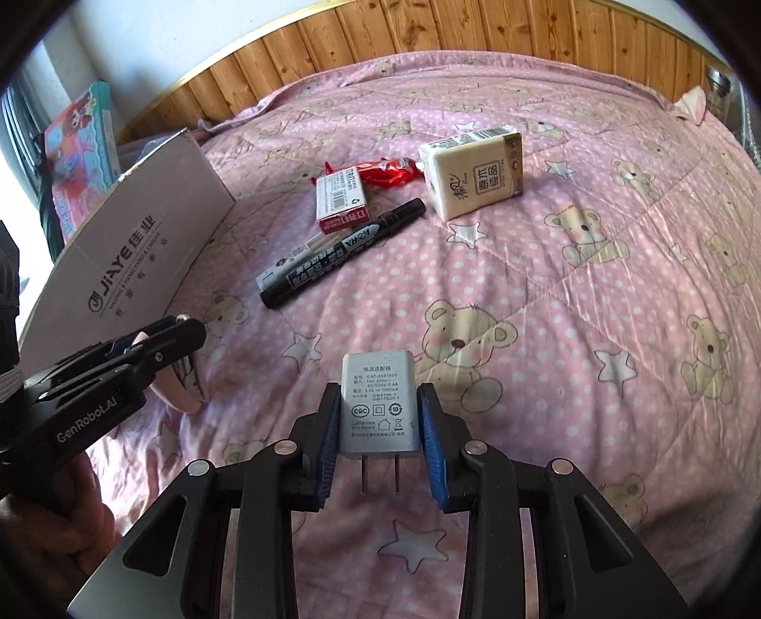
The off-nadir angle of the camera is 36°.
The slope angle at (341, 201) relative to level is 1°.
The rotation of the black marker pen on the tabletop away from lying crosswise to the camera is 30°.
